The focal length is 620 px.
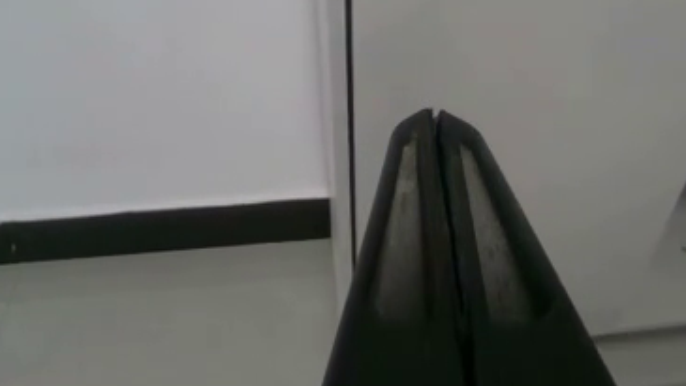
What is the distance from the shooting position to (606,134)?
423mm

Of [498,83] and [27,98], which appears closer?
[498,83]

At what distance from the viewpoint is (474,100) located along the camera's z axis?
385mm

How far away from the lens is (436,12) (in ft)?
1.11

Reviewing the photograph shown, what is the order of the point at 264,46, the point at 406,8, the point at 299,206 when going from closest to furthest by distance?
the point at 406,8 → the point at 264,46 → the point at 299,206

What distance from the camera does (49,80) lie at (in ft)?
2.38

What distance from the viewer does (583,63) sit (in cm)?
37.6

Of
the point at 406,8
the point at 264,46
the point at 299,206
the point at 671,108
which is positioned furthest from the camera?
the point at 299,206

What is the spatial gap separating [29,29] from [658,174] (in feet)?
2.11

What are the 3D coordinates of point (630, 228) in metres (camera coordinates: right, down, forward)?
(0.242, 0.030, 0.503)

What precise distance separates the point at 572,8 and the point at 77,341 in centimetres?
74.7

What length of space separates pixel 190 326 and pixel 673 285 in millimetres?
602

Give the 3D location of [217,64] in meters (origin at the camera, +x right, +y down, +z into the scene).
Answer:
(-0.146, -0.150, 0.726)

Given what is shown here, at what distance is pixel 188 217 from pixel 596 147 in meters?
0.61

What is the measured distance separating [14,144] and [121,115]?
141 millimetres

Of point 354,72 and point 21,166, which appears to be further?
point 21,166

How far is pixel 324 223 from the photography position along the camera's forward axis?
90.6 cm

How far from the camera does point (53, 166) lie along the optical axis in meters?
0.81

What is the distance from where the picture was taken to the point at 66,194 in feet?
2.79

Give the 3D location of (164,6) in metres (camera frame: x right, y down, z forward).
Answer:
(-0.192, -0.202, 0.671)

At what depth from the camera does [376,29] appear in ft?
1.12

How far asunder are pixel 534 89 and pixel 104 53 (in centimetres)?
51.4

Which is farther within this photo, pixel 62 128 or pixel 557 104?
pixel 62 128
